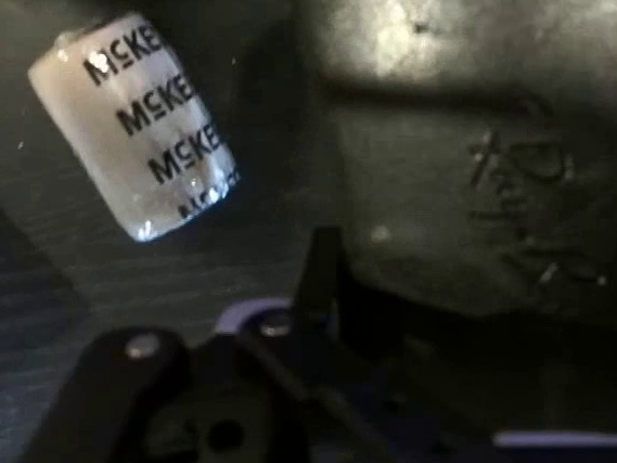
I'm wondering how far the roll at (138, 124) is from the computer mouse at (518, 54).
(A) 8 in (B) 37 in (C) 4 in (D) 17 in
A
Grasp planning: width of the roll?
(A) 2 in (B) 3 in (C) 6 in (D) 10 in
A
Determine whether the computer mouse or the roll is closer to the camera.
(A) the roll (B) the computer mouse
B
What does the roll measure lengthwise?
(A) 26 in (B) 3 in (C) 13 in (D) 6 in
B
